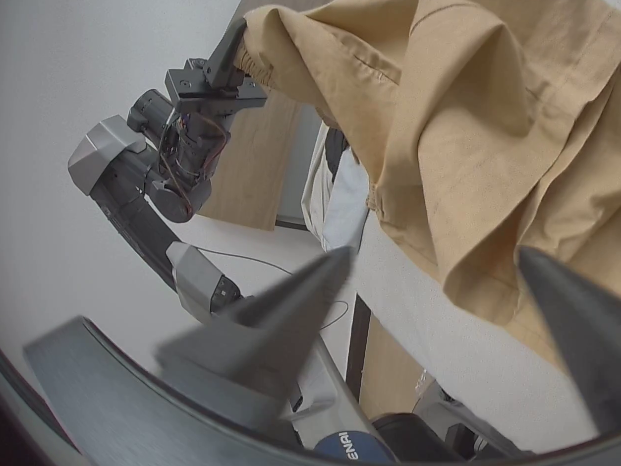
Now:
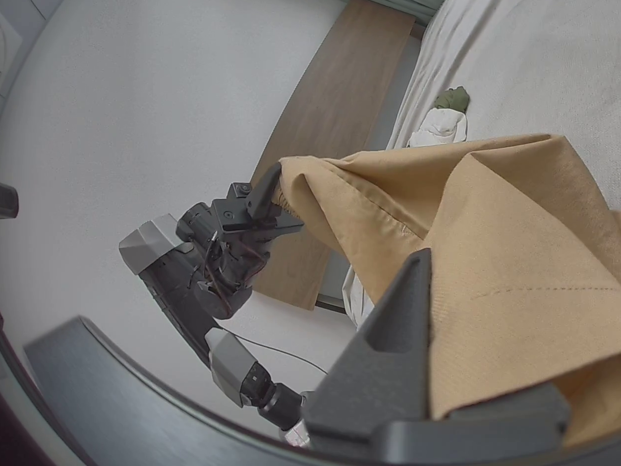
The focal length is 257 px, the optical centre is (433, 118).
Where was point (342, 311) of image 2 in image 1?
[302, 227]
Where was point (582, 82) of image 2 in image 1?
out of view
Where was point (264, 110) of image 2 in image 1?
[208, 27]
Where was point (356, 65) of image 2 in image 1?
out of view
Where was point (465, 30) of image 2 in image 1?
out of view
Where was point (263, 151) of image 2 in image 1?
hidden
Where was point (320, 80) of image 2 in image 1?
out of view
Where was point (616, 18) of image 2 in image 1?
out of view
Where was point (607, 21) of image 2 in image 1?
out of view
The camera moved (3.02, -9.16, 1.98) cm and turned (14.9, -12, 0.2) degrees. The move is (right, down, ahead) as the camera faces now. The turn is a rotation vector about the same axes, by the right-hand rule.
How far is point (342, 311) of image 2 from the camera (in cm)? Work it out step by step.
Same point in image 1: (302, 227)
Lens distortion: too large to triangulate
Estimated depth: about 80.7 cm
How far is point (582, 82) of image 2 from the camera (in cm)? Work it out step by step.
Same point in image 1: out of view, so can't triangulate
Estimated depth: about 24.8 cm
